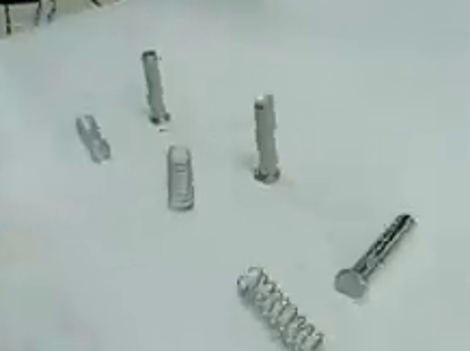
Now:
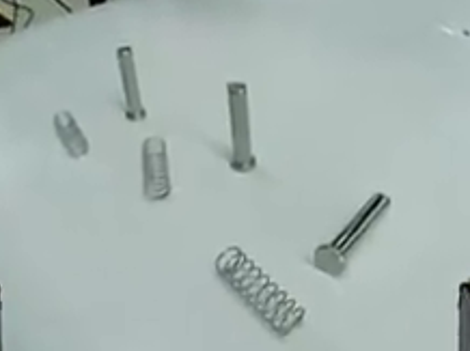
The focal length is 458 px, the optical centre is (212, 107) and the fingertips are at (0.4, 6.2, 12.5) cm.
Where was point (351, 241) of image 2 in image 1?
[374, 264]
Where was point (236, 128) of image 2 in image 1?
[261, 139]
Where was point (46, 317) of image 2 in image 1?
[62, 330]
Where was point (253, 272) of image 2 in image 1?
[274, 294]
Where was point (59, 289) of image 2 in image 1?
[78, 303]
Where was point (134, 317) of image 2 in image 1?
[153, 331]
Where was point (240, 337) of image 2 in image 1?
out of view
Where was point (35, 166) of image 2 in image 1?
[57, 171]
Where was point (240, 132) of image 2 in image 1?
[265, 144]
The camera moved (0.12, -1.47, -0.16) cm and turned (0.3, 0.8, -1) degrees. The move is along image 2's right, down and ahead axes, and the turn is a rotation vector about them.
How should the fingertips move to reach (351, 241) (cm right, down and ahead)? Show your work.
Match in image 1: (374, 264)
Lens distortion: too large to triangulate
Depth: about 23.5 cm
Right of the camera: about 7.6 cm
Down from the camera: about 7.3 cm
From the fingertips = (right, down, depth) - fingertips = (7.6, 7.3, 23.5) - (0.4, 6.2, 12.5) = (7.2, 1.1, 11.0) cm
Would closing now pinch that exact spot? no
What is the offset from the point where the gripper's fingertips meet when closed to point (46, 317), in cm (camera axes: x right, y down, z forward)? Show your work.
Match in image 1: (62, 330)
Lens distortion: too large to triangulate
Depth: about 20.4 cm
Right of the camera: about -8.4 cm
Down from the camera: about 10.7 cm
From the fingertips = (right, down, depth) - fingertips = (-8.4, 10.7, 20.4) - (0.4, 6.2, 12.5) = (-8.8, 4.5, 7.9) cm
Would closing now pinch that exact spot? no
